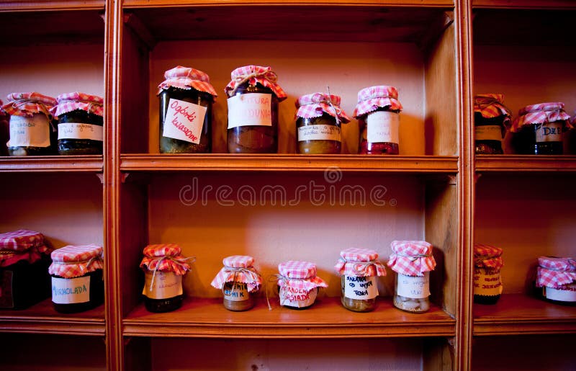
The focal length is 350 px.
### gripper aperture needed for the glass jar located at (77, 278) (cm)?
10.6 cm

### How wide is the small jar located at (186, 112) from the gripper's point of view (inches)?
4.0 in

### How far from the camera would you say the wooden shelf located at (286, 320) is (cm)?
68.5 cm

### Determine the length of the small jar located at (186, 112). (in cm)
17.1 cm

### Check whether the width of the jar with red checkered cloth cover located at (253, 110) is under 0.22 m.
yep

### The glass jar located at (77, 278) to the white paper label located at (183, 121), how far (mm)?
380 mm

